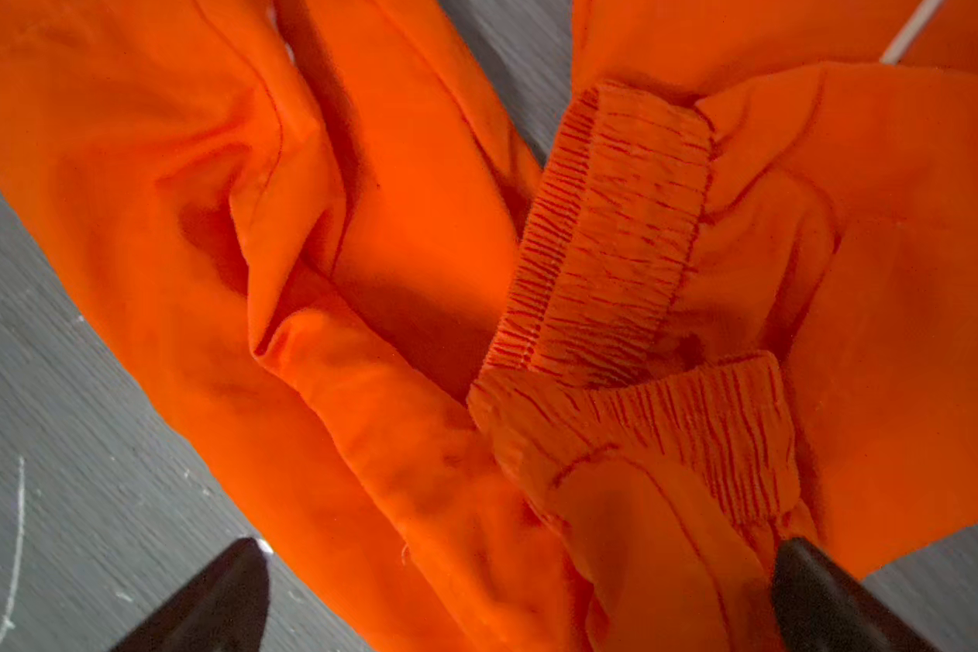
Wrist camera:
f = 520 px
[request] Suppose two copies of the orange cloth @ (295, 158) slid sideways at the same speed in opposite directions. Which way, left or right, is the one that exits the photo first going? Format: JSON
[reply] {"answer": "left"}
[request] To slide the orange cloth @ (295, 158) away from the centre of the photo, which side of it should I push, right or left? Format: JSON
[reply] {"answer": "right"}
